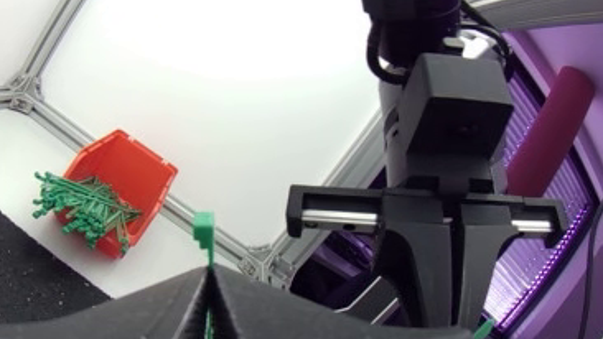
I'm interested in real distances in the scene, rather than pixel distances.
distance from the point at column 427, row 15 to the point at column 88, row 282 is roughly 46.8 centimeters
Along the camera's viewing axis, the point at column 186, row 311 is 6.2 centimeters out.
The range from the camera to the point at column 369, row 155 is 81.3 centimeters.
In camera coordinates, the point at column 427, row 15 has a depth of 17.4 centimeters.
Taking the point at column 467, row 226 as the reference, the point at column 55, row 61 is farther away by 52.8 centimeters.
The point at column 448, row 109 and the point at column 369, row 155 are 67.0 centimeters apart.
